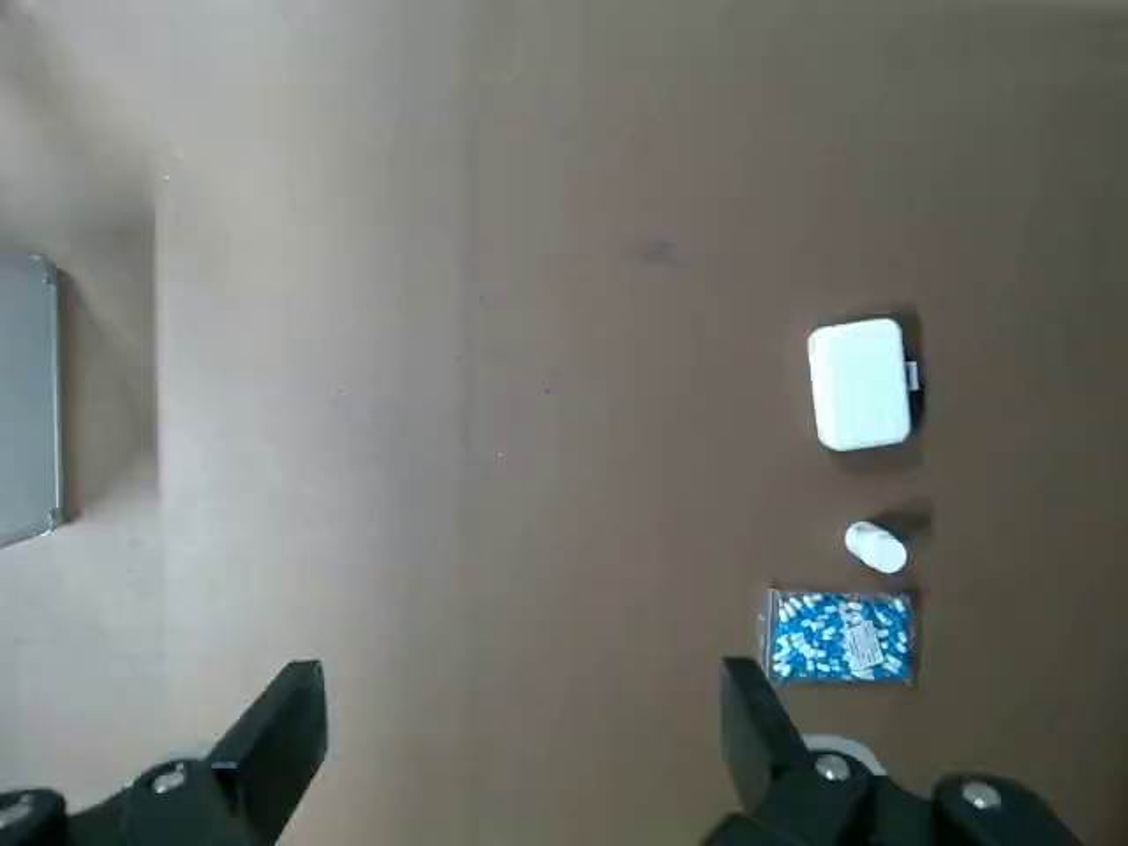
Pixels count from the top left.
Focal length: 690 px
Operator: Tell me if the blue packet located at (820, 635) would slide into a 20cm opening without touching the sides. Answer in JSON.
Robot: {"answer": true}
Operator: Find the distance between the blue packet located at (820, 635) and the camera. Report lengths in cm. Answer in JSON.
Robot: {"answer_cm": 63.0}
Operator: What length does the blue packet located at (820, 635) have in cm? Answer in JSON.
Robot: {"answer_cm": 13.8}
